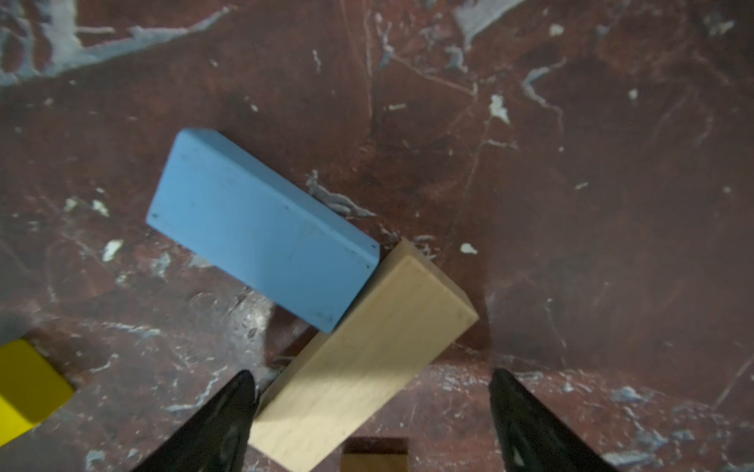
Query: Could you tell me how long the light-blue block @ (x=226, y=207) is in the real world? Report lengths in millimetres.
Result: about 60 millimeters
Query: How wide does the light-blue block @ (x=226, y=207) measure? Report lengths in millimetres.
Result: about 30 millimeters
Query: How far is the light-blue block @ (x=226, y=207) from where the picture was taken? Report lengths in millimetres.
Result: about 72 millimeters
